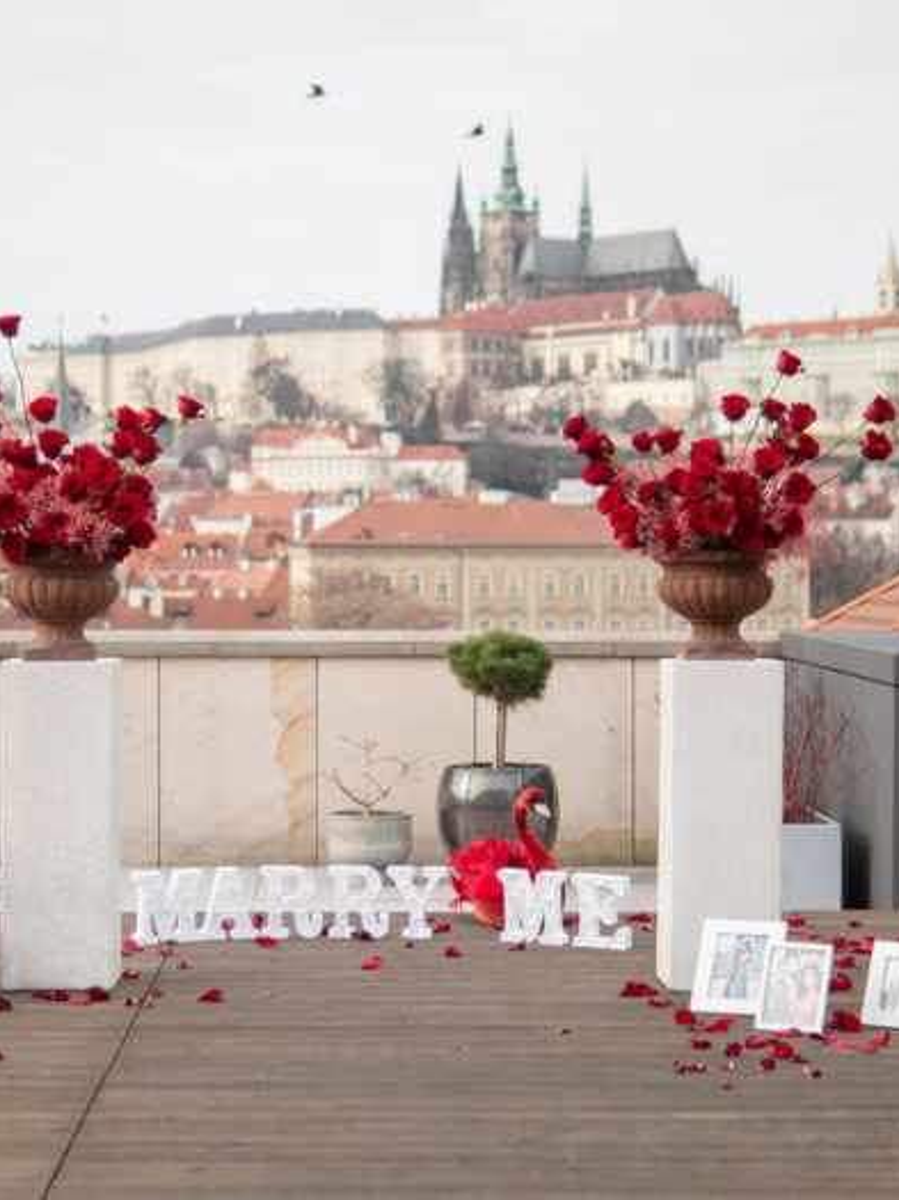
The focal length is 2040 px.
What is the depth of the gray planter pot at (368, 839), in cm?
850.8
